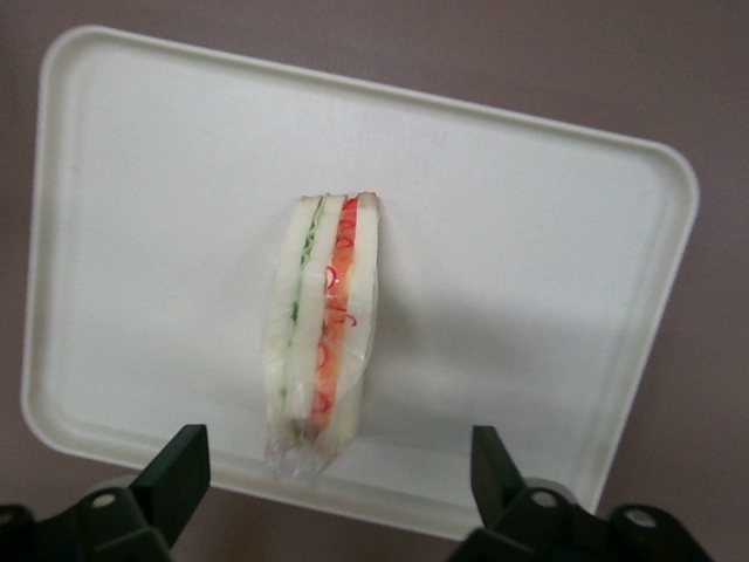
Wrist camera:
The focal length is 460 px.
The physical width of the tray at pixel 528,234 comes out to 273mm.
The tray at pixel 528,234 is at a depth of 268mm.
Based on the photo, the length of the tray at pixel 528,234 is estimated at 388mm.
